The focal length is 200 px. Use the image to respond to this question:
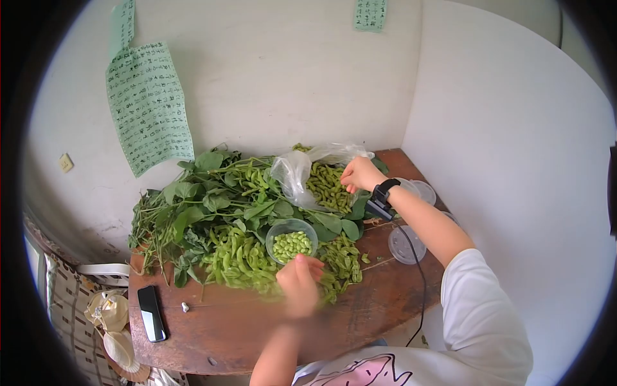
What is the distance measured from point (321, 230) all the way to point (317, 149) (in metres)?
0.230

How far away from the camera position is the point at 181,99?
1.202 ft

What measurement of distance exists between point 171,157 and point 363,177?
57.5 cm

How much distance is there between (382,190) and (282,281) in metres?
0.257

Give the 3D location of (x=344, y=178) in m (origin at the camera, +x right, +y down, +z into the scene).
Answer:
(0.058, -0.034, 0.505)

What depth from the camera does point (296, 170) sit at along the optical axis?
45.7 centimetres

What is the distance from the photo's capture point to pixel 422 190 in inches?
25.37

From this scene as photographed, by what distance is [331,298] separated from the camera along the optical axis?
397 mm

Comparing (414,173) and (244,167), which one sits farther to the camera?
(414,173)

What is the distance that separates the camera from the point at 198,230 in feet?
1.473

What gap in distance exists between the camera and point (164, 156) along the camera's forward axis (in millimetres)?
469

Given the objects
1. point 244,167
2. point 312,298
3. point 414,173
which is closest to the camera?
point 312,298

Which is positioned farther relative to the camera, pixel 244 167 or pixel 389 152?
pixel 389 152

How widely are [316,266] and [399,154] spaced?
0.632 m

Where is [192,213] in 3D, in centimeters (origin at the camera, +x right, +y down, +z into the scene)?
(-30.3, 5.0, 38.8)

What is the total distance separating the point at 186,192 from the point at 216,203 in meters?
0.082

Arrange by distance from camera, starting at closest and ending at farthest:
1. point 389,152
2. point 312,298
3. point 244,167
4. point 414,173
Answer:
point 312,298 < point 244,167 < point 414,173 < point 389,152

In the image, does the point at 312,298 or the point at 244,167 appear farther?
the point at 244,167

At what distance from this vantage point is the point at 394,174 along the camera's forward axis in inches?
27.48

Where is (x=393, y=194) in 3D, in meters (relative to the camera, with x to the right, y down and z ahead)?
(0.142, 0.006, 0.379)

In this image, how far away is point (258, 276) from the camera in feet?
1.296

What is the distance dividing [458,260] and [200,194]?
0.599m

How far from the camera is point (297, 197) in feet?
1.439
